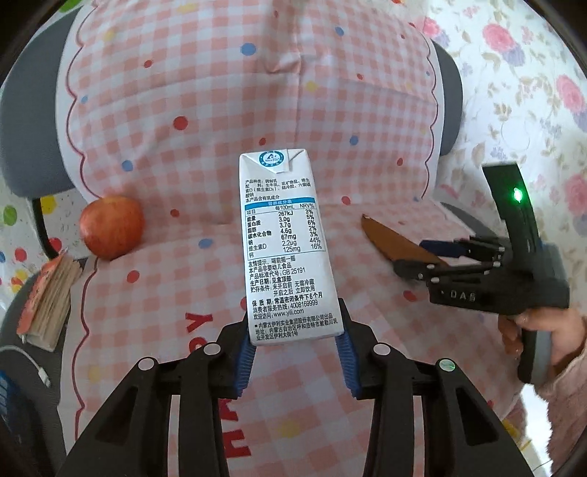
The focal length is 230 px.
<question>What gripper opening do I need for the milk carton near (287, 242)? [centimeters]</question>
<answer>My estimate is 3.6 cm.</answer>
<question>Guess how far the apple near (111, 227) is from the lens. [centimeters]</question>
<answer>17.5 cm or so.</answer>
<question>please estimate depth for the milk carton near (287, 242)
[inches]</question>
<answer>3.8 in, roughly.</answer>
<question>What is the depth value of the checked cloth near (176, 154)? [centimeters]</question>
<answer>It's about 19.9 cm away.</answer>
